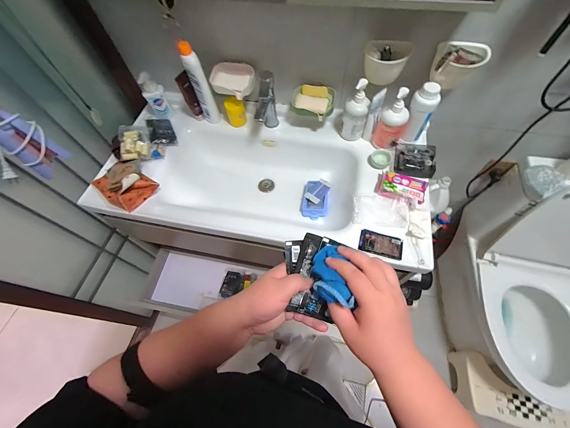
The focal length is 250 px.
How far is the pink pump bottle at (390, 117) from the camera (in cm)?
70.2
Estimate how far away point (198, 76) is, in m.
0.772
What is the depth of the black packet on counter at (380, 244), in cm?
63.0
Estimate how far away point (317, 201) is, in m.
0.823
